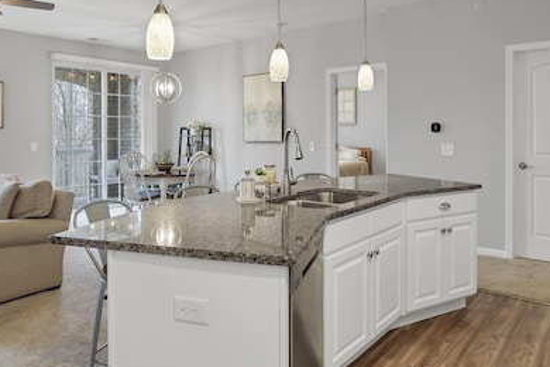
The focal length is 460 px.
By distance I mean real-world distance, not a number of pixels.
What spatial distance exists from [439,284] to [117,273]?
2.15 m

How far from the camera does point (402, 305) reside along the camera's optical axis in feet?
9.52

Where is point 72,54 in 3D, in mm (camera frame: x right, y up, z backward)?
(-2933, 1871, -6458)

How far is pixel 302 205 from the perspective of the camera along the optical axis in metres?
2.58

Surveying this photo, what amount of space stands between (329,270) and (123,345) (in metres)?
0.89

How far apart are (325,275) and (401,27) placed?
374cm

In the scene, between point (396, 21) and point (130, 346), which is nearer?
point (130, 346)

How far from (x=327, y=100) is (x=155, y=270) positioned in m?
4.61

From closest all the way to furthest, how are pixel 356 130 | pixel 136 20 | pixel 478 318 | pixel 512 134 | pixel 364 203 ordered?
pixel 364 203
pixel 478 318
pixel 512 134
pixel 136 20
pixel 356 130

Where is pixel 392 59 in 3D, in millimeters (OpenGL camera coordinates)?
(1303, 1372, -5020)

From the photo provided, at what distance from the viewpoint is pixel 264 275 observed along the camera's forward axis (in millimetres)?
1533

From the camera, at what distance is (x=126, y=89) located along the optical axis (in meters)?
7.27

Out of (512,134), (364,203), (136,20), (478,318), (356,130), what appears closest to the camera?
(364,203)

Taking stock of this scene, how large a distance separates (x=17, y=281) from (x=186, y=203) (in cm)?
188

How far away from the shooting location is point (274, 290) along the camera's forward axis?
1530 mm

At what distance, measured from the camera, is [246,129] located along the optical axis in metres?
6.73

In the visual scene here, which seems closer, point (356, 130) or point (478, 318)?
point (478, 318)

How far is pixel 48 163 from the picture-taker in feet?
20.8

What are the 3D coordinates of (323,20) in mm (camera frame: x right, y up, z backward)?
(607, 2035, -5587)

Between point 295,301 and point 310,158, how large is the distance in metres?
4.61

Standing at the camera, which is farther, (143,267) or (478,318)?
(478,318)

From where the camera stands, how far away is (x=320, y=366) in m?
2.06

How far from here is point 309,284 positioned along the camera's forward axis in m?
1.80
